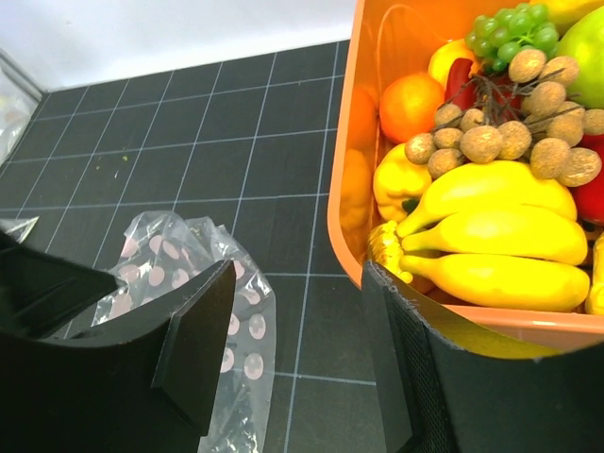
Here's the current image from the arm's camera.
the spot at pixel <542, 295> depth from viewpoint: 0.237 m
farther of the spot at pixel <189, 26> and the orange located at <411, 104>: the spot at pixel <189, 26>
the spot at pixel <41, 165> camera range: 0.667 m
farthest of the spot at pixel <394, 394> and the spot at pixel <218, 108>: the spot at pixel <218, 108>
